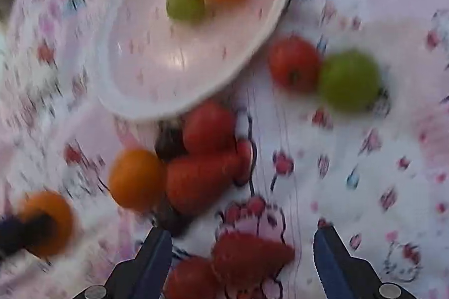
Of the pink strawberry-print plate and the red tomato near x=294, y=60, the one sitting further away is the pink strawberry-print plate.
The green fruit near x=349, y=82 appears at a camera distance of 13.7 cm.
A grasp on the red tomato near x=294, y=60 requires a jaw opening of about 2.8 cm.
